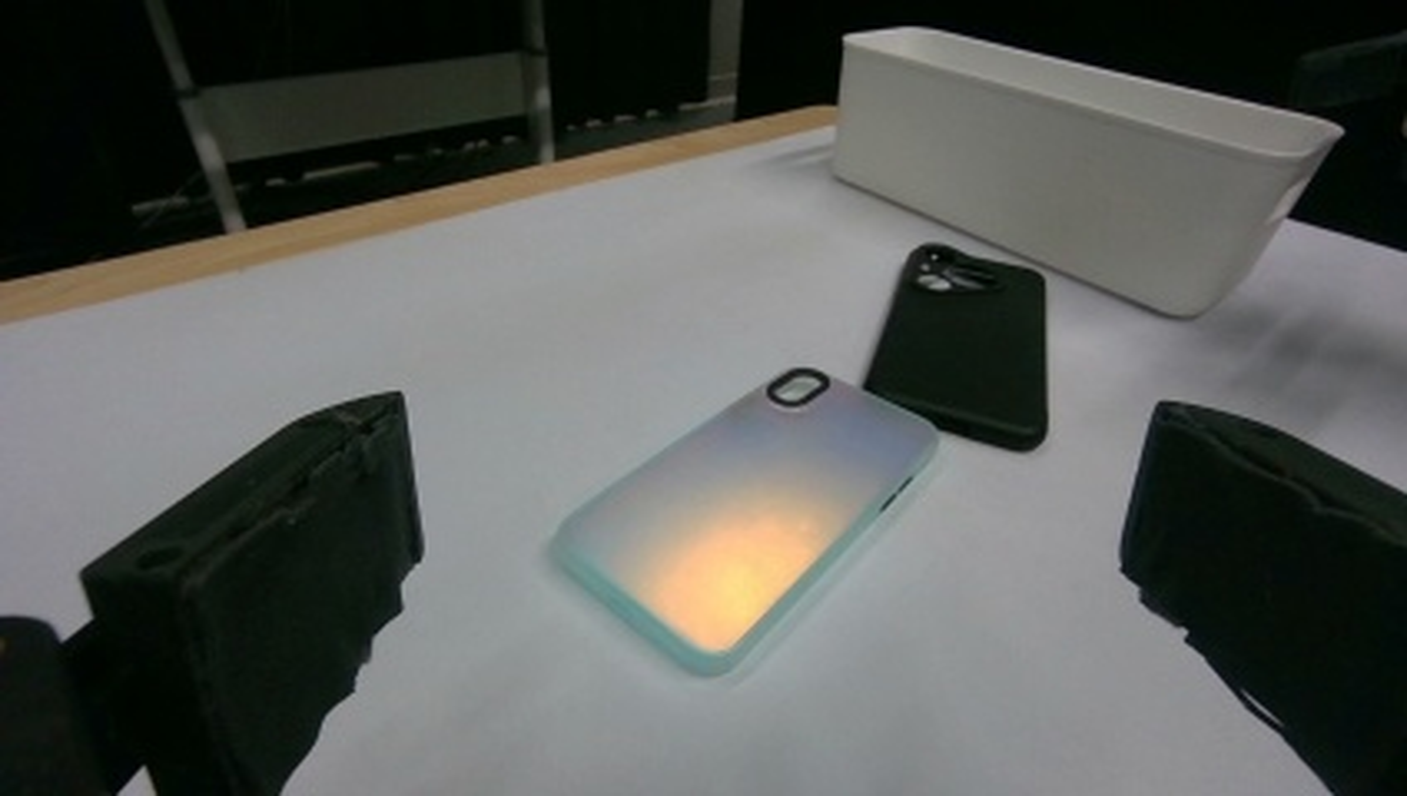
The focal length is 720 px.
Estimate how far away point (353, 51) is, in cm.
164.7
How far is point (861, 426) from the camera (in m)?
0.29
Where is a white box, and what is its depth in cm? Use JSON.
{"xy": [1129, 177], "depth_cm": 37.5}
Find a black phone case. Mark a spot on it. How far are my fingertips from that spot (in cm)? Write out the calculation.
Where the fingertips would meet: pixel (764, 446), depth ≈ 11.4 cm
Black phone case: pixel (960, 353), depth ≈ 33.7 cm
Forward = object depth − fingertip depth = 33.7 − 11.4 = 22.3 cm
Right of the fingertips ≈ 11.1 cm
Down from the fingertips ≈ -2.9 cm
Straight-line distance = √(forward² + right² + down²) = √(22.3² + 11.1² + (-2.9)²) = 25.1 cm
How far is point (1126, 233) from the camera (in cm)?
38.9
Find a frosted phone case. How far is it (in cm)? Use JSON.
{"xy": [701, 542], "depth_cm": 24.5}
